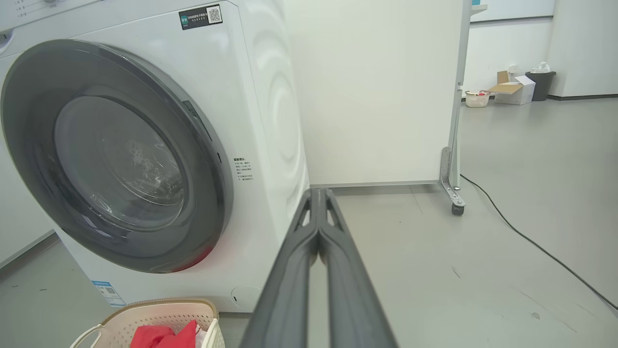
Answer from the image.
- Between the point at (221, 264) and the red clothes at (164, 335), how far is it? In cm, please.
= 18
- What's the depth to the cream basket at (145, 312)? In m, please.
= 0.55
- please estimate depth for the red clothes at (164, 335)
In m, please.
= 0.49
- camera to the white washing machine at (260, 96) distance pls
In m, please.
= 0.42
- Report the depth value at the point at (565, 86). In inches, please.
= 89
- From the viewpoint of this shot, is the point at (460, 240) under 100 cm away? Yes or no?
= Yes.
